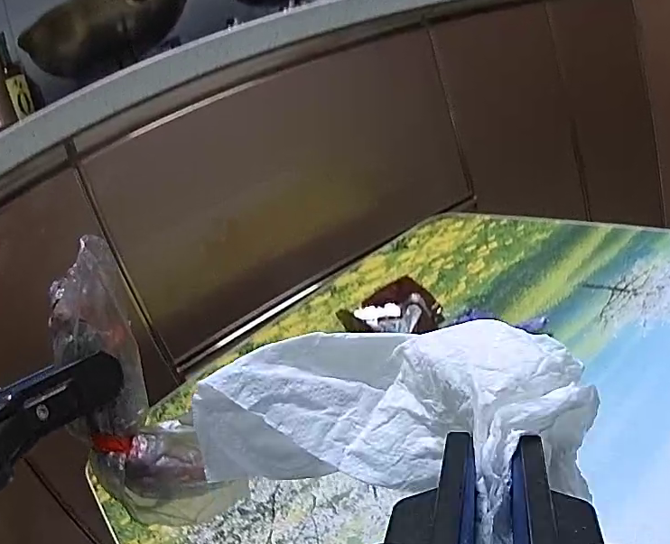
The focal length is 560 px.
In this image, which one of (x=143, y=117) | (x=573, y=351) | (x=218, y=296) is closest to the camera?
(x=573, y=351)

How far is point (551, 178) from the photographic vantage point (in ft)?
3.387

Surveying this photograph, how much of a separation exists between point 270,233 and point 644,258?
49.7 cm

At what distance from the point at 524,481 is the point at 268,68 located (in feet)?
2.406

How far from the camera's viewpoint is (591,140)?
106.8 centimetres

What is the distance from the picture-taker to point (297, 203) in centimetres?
80.2

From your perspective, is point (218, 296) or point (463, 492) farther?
point (218, 296)

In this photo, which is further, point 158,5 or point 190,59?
point 158,5

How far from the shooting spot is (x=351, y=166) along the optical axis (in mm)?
831

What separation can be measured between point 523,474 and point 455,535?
2.2 centimetres

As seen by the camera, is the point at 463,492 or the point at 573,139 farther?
the point at 573,139

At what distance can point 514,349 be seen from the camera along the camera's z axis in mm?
126

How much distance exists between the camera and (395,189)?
34.28 inches

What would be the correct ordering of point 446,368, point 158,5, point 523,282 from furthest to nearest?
point 158,5
point 523,282
point 446,368

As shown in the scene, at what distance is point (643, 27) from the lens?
3.464 ft

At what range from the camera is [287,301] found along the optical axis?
813mm

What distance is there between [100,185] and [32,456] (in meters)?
0.377

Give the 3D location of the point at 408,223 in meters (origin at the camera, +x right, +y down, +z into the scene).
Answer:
(0.118, -0.079, 0.897)

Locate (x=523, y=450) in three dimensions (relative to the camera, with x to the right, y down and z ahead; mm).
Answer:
(36, 35, 101)

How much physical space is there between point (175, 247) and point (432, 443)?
0.649m

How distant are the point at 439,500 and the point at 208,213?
69.0 cm

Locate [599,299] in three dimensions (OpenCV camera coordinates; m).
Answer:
(0.237, 0.024, 0.463)

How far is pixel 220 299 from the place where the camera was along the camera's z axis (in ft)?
2.537
